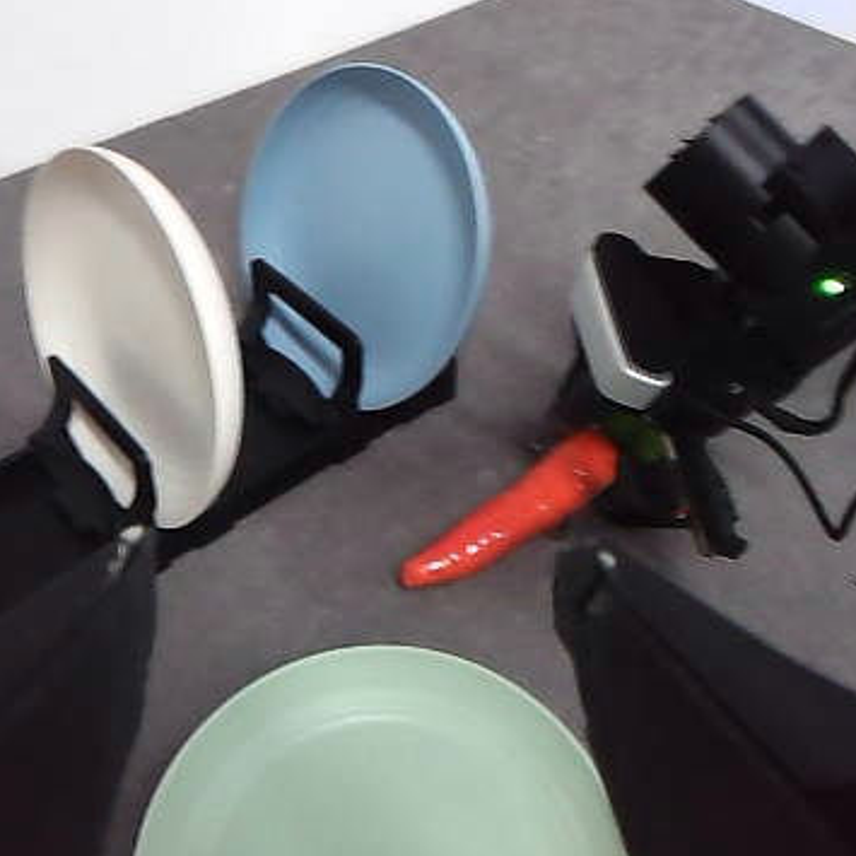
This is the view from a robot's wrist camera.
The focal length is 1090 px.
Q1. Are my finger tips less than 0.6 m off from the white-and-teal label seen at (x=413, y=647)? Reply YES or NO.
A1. There isn't a white-and-teal label in this view.

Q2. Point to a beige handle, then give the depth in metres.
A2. This image doesn't seem to have a beige handle in it.

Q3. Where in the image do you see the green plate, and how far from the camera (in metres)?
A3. (x=379, y=787), 0.495 m

